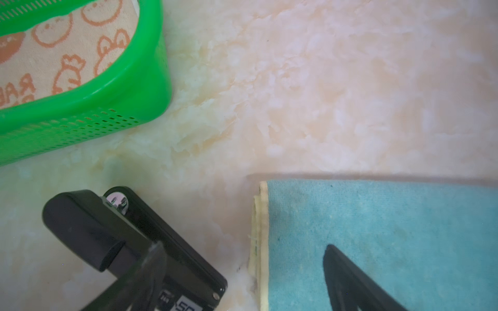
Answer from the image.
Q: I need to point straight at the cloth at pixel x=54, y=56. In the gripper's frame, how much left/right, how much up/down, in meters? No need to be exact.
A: left: 0.20 m, up: 0.09 m
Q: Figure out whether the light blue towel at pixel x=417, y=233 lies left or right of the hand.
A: right
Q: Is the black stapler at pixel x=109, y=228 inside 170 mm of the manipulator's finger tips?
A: yes
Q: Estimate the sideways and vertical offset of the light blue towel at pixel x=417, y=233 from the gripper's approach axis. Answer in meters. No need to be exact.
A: right: 0.15 m, down: 0.03 m
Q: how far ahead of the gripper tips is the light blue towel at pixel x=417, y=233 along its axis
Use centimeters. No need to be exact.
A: about 4 cm
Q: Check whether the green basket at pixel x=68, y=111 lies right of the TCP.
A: no
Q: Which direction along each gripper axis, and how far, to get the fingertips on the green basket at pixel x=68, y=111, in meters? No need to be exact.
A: left: 0.11 m, up: 0.06 m, forward: 0.05 m
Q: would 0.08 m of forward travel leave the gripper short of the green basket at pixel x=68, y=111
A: no
